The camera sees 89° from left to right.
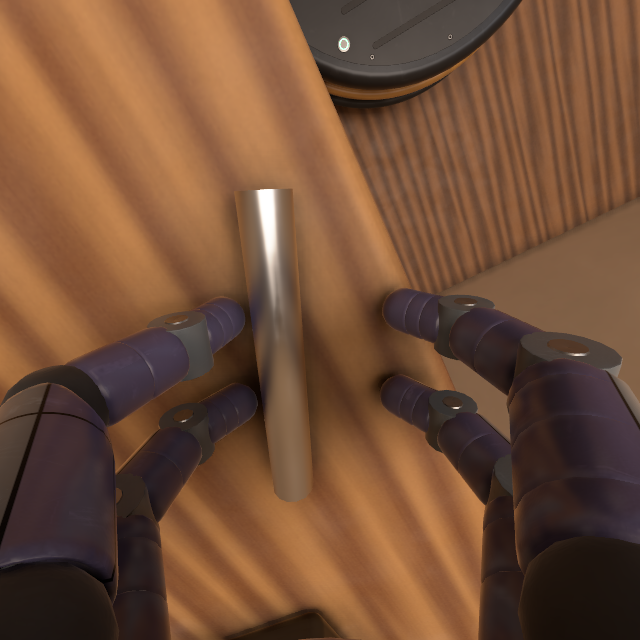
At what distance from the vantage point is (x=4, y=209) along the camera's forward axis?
13.3 cm

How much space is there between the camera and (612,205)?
91.3 centimetres

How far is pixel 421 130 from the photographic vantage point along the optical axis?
0.831 m

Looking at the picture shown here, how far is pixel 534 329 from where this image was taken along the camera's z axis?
9.4 centimetres

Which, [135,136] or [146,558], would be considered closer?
[146,558]

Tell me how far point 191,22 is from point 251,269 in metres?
0.086

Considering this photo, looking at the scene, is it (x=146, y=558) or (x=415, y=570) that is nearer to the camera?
(x=146, y=558)

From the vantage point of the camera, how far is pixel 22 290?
0.477ft

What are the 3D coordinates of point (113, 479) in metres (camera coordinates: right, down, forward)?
(-0.040, 0.031, 0.062)

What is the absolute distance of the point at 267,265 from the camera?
12.2 centimetres

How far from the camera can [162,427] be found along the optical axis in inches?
5.07

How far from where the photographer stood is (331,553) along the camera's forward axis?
217 millimetres

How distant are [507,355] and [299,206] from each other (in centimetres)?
9.5

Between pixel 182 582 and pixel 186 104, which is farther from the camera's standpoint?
pixel 182 582

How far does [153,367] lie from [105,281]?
0.074 m

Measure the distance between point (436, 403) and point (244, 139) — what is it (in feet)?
0.429

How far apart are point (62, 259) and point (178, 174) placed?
65mm

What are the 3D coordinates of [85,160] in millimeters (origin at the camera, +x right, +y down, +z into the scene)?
(-92, -62, 127)

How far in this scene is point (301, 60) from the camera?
0.119 meters

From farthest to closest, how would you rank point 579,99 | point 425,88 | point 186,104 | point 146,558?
point 579,99
point 425,88
point 186,104
point 146,558

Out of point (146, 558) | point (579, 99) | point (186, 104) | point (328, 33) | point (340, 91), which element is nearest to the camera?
point (146, 558)

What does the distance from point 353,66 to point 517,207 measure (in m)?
0.614

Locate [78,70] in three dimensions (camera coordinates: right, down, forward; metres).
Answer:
(-0.086, -0.089, 0.116)
